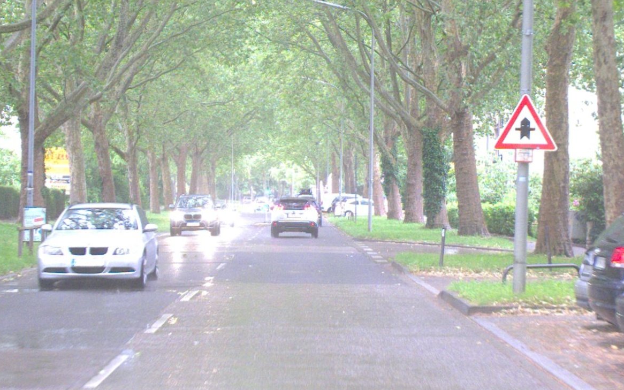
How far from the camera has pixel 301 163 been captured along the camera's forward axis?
79.7ft

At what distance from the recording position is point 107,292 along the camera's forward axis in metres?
27.8

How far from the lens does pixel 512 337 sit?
1974 cm

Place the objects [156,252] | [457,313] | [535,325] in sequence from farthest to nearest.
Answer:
[156,252], [457,313], [535,325]

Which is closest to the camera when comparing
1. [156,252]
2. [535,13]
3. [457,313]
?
[457,313]

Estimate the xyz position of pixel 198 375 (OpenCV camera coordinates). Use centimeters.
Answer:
(-94, 148, 1509)

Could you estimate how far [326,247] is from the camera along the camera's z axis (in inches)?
956

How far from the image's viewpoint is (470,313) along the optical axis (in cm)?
2395

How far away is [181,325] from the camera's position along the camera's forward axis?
20.7 meters

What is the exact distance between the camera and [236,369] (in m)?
15.8

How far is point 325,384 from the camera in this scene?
49.0 feet

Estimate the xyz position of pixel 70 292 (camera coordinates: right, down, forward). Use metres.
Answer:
(-3.64, 1.46, 27.67)

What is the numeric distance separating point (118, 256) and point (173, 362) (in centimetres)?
1451

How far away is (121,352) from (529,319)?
6.53 metres

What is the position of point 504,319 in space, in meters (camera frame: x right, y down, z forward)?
(2.35, 1.50, 22.23)

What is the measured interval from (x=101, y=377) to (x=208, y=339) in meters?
4.10

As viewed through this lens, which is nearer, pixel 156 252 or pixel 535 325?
pixel 535 325

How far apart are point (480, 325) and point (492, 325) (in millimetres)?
154

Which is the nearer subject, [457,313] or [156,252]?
[457,313]

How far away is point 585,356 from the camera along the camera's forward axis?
55.8 ft

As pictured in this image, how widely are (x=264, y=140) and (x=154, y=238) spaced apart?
23.1 ft

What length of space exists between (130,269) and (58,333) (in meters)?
10.9
